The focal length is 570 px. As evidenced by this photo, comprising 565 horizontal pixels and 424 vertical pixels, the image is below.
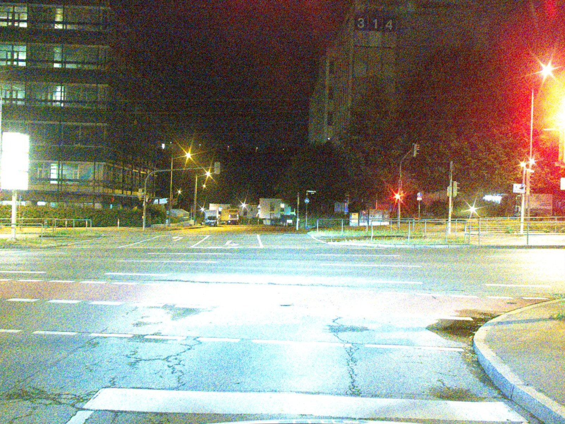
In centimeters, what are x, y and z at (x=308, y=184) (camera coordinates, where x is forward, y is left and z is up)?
(5786, -269, 262)

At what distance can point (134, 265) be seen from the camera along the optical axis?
15.9 meters

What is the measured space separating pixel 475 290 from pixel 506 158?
40.9 meters

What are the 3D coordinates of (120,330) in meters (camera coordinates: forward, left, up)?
(7.33, 2.06, -1.45)

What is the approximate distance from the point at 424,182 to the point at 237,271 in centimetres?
4435

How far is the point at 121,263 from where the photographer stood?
16330 mm

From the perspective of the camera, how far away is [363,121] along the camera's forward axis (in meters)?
53.0

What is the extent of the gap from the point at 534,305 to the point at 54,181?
56.0 metres

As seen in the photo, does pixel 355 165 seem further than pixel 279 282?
Yes

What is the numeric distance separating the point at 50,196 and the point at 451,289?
5485cm

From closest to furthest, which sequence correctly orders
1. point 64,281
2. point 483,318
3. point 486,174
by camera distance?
point 483,318 → point 64,281 → point 486,174

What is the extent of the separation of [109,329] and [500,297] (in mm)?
7516

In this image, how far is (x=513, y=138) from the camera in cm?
5721

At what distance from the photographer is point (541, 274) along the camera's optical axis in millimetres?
15144

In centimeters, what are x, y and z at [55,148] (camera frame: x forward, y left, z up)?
(5941, 2350, 623)

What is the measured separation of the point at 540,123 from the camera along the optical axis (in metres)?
49.0

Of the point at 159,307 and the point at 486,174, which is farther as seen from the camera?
the point at 486,174

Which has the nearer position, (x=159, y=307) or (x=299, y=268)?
(x=159, y=307)

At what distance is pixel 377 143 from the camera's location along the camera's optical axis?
54579 mm

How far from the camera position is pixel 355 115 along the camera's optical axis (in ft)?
173

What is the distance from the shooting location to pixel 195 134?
103 ft

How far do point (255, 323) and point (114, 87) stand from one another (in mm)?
57784

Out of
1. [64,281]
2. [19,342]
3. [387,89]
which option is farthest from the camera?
[387,89]
